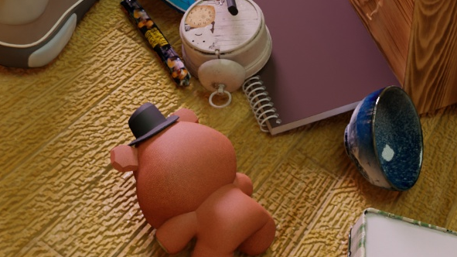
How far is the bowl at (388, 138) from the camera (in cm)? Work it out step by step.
Opposite edges: (392, 85), (392, 190)
Actual size ≈ 11.5 cm
Size in the image = 190 - 85 = 105 px
Focal length ≈ 710 px
Distance from the camera = focal length · actual size / size in the image = 710 · 11.5 / 105 = 77.8 cm
